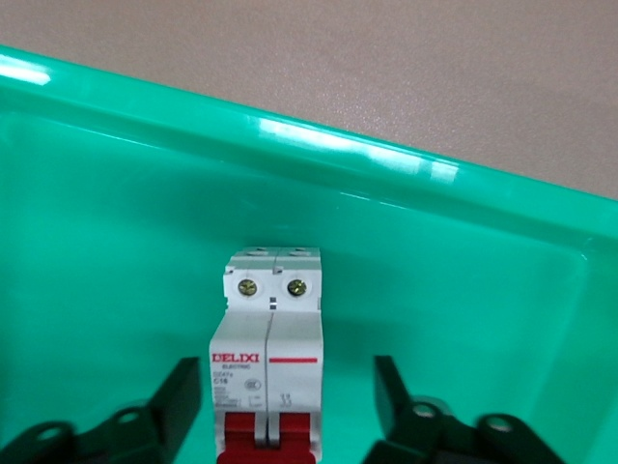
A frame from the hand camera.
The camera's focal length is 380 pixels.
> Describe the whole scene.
A white circuit breaker with red switches sits in a shiny green plastic tray. Two black gripper fingers reach in from the bottom, one on either side of it. A plain beige-brown surface is visible beyond the tray's edge.
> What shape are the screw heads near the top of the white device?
The screw heads are round.
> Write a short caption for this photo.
Gripper approaching a circuit breaker
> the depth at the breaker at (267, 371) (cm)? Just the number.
11.6
